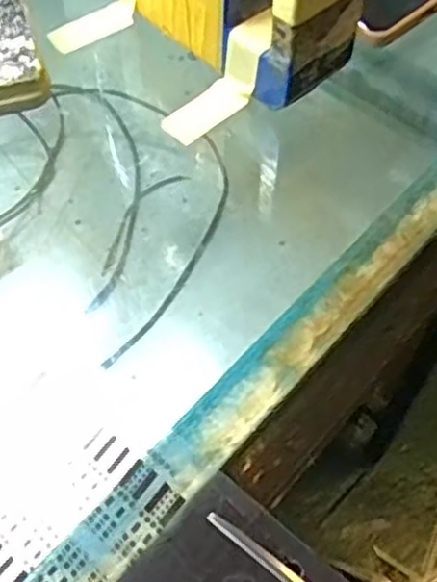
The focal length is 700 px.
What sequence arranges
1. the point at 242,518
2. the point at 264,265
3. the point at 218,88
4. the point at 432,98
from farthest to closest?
the point at 432,98
the point at 264,265
the point at 218,88
the point at 242,518

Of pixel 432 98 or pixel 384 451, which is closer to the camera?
pixel 432 98

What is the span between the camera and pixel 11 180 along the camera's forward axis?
53.2cm

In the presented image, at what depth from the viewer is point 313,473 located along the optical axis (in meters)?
1.01

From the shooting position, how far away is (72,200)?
0.52 meters

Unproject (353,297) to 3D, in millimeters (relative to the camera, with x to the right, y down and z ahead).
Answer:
(55, 3, 285)

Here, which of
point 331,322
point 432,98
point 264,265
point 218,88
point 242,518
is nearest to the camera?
point 242,518

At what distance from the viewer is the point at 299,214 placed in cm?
51.8

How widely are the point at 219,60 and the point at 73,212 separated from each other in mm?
216

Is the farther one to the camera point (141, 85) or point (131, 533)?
point (141, 85)

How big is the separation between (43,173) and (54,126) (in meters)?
0.05

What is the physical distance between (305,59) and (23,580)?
0.23 meters

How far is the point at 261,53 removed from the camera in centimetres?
31.4

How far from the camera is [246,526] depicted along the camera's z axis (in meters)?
0.21

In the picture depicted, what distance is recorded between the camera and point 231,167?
20.99 inches

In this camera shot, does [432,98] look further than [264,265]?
Yes

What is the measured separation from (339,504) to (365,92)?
2.061 feet

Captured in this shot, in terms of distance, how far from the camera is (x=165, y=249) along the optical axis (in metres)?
0.50

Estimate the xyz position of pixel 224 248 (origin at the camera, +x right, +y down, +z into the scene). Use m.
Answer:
(0.005, -0.031, 0.500)

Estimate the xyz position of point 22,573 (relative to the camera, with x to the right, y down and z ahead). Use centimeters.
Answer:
(-6.0, 8.6, 21.9)

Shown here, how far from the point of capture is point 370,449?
1045mm

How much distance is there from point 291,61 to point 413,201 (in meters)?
0.08

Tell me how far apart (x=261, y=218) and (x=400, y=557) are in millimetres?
657
